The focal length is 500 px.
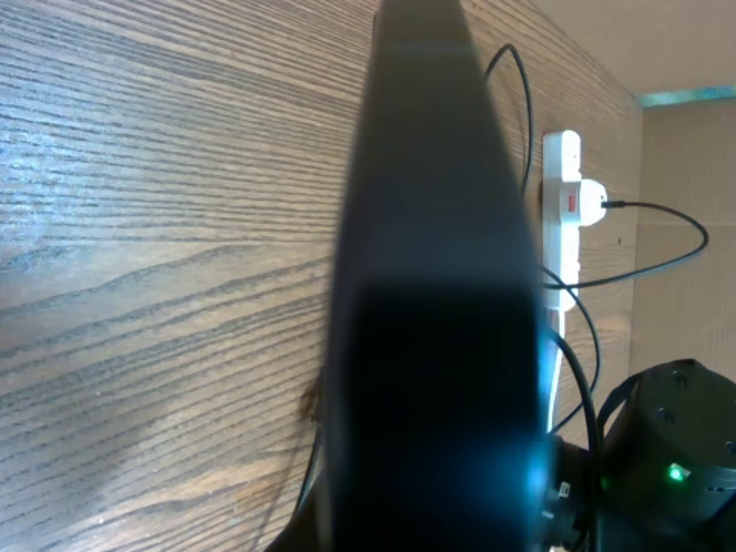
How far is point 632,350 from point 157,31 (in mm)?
943

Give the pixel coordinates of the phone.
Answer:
[433,307]

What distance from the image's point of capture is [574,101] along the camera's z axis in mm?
621

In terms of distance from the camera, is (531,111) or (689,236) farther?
(689,236)

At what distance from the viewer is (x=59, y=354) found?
20.9cm

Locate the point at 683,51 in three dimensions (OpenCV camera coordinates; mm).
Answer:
(421, -300, 644)

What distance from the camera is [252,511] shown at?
28.7cm

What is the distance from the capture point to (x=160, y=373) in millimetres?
242

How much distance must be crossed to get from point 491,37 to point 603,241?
1.359 feet

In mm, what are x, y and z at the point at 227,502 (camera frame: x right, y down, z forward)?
(-77, 124, 275)

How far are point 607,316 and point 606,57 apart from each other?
1.291ft

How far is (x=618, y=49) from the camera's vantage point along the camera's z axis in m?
0.642

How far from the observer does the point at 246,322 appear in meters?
0.276

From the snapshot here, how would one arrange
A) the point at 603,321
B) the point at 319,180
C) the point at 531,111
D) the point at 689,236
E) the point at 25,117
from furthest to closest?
the point at 689,236
the point at 603,321
the point at 531,111
the point at 319,180
the point at 25,117

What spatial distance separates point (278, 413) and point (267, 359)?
35 millimetres

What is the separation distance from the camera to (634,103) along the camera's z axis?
827 millimetres

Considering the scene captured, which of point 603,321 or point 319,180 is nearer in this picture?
point 319,180

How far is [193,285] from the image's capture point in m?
0.252
